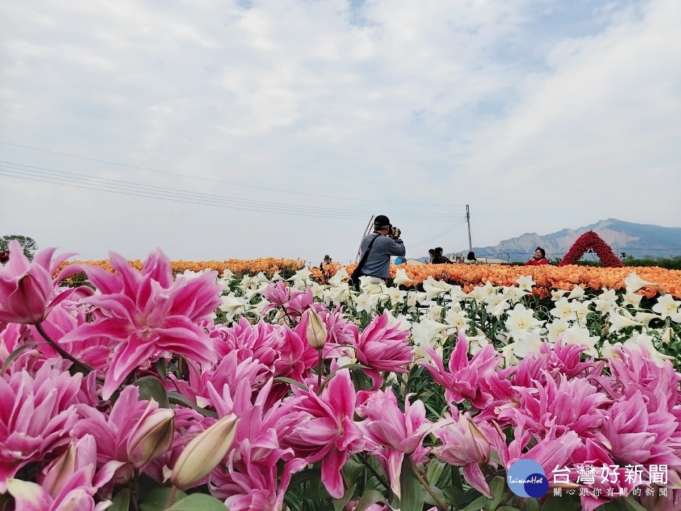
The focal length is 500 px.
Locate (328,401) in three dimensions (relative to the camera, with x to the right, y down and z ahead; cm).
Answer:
(-2, 21, 70)

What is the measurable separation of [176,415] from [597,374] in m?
0.84

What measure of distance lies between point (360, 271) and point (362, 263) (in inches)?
6.3

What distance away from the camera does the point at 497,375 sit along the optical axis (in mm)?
897

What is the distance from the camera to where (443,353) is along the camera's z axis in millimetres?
2336

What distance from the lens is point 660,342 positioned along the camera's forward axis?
2729mm

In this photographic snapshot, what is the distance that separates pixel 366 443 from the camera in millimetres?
658

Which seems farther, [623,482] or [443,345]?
[443,345]

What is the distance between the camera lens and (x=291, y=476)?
26.9 inches

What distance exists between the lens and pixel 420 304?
379 cm

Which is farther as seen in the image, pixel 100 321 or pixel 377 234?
pixel 377 234

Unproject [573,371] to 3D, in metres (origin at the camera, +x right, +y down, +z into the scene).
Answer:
(0.49, 0.24, 1.04)

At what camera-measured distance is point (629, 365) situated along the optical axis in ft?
3.29

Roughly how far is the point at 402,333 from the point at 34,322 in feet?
1.98

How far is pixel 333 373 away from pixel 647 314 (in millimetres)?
2259

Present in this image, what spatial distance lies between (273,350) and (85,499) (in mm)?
498

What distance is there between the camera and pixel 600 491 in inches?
25.8

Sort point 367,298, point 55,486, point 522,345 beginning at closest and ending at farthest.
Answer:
1. point 55,486
2. point 522,345
3. point 367,298

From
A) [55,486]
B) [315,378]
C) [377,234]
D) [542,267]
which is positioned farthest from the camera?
[542,267]

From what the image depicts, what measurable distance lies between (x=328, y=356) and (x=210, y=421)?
389mm

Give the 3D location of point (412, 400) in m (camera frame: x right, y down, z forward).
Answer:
(0.28, 0.56, 1.92)

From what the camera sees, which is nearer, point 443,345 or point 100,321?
point 100,321

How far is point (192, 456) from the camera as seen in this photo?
19.9 inches
